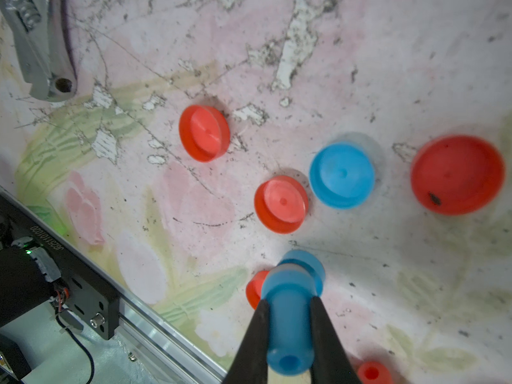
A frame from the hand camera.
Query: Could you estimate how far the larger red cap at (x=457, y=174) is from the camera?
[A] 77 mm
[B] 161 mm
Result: A
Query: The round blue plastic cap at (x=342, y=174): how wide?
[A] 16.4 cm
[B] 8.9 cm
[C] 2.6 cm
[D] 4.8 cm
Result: C
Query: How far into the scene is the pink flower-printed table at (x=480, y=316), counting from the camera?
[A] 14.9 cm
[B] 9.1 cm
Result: B
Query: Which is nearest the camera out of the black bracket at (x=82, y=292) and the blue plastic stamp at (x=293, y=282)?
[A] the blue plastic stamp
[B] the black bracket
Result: A
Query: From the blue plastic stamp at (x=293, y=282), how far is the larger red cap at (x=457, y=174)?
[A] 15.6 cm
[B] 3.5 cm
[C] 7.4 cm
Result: C
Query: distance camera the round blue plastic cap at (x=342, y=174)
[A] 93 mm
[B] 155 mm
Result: A
